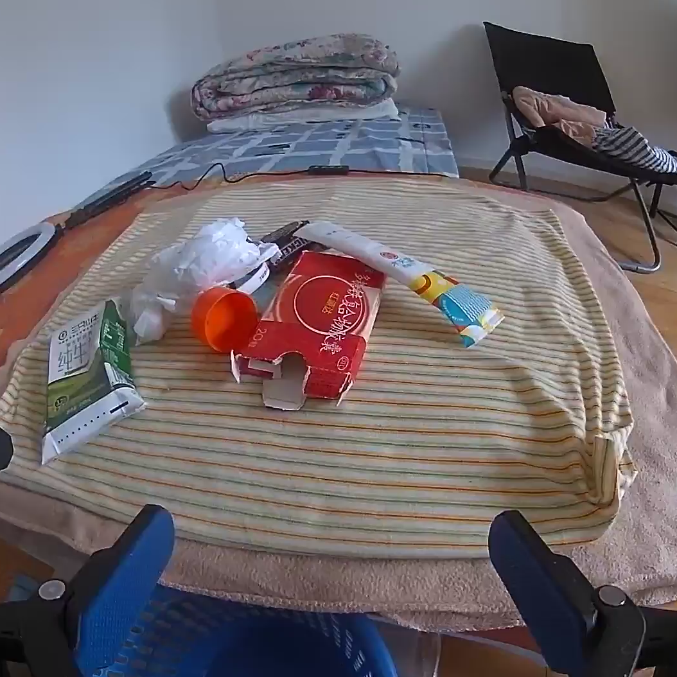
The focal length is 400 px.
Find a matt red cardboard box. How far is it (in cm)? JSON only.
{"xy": [309, 344], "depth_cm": 25.6}
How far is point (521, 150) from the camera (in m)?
0.927
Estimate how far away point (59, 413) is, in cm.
23.5
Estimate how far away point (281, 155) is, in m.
0.806
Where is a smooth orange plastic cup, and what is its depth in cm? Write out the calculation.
Pixel: (227, 318)
Edge pixels: (212, 349), (235, 290)
Apparent size = sqrt((235 - 212)^2 + (349 - 290)^2) = 63 px
True size ≈ 4.5 cm
Distance from the camera = focal length * true size / apparent size = 400 * 4.5 / 63 = 28.6 cm
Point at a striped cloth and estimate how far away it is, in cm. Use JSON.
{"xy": [444, 437], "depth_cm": 22.8}
